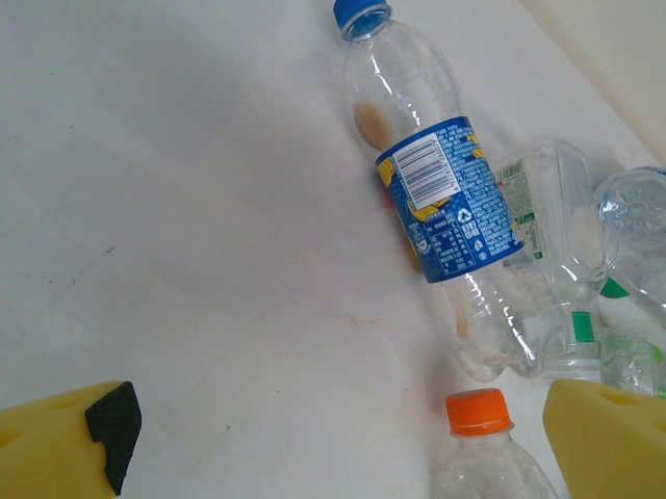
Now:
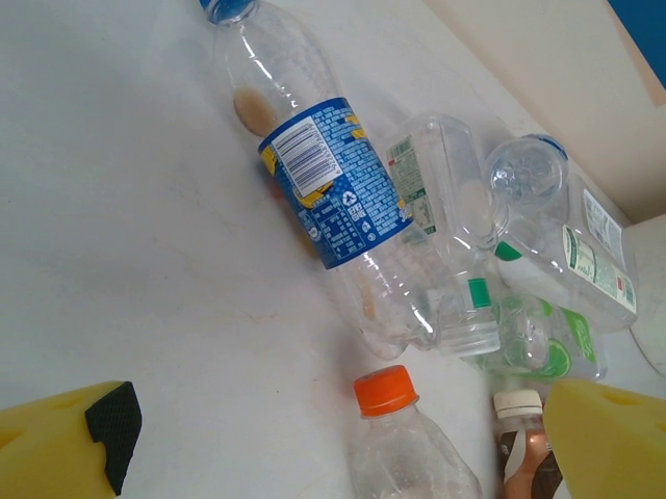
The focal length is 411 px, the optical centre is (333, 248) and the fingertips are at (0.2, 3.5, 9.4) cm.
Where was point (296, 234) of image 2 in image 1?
[402, 245]
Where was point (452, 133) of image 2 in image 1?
[566, 159]
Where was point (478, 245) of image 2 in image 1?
[586, 278]
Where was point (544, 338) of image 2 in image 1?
[652, 385]
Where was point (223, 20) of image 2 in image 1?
[355, 37]
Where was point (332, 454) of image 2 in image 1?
[416, 467]
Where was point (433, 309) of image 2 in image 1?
[532, 337]
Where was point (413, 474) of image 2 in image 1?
out of view
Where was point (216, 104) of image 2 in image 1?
[338, 115]
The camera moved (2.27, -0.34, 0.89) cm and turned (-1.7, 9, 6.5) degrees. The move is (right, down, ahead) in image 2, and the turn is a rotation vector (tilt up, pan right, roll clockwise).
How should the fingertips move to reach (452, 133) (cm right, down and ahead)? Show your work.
Same point in image 1: (566, 159)
Lens distortion: small, but the shift is too small to rely on once the turn is undone
Depth by eye ≈ 27.6 cm
Right of the camera = (x - centre x) · depth / focal length = (452 - 333) · 27.6 / 411 = 8.0 cm
Down from the camera = (y - centre y) · depth / focal length = (133 - 248) · 27.6 / 411 = -7.7 cm
Offset = (right, down, depth) - fingertips = (8.0, -7.7, 27.6) - (0.2, 3.5, 9.4) = (7.8, -11.2, 18.2) cm
Between the fingers? no
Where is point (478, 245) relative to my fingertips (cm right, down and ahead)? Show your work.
Same point in image 1: (586, 278)
Lens distortion: small, but the shift is too small to rely on once the turn is undone
Depth by eye ≈ 26.3 cm
Right of the camera = (x - centre x) · depth / focal length = (478 - 333) · 26.3 / 411 = 9.3 cm
Down from the camera = (y - centre y) · depth / focal length = (245 - 248) · 26.3 / 411 = -0.2 cm
Offset = (right, down, depth) - fingertips = (9.3, -0.2, 26.3) - (0.2, 3.5, 9.4) = (9.1, -3.7, 16.9) cm
Between the fingers? no
